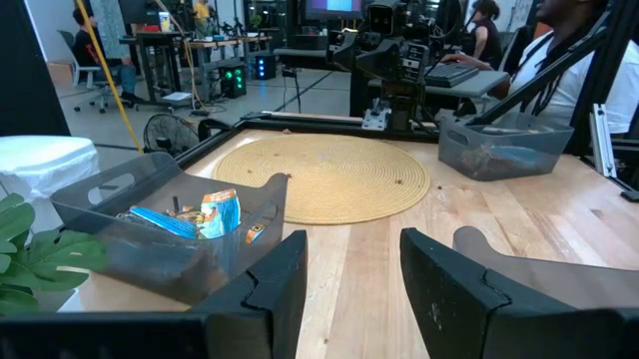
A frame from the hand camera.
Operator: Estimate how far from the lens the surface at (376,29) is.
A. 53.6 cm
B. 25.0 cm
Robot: A
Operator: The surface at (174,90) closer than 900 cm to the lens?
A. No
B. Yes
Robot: B
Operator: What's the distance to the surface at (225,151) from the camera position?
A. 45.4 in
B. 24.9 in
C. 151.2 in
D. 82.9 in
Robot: B
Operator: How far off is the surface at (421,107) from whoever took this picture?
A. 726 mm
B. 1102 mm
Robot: A
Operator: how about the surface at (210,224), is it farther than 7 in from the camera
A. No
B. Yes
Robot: B
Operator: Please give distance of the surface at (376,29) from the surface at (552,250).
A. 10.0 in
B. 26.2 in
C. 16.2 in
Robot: C
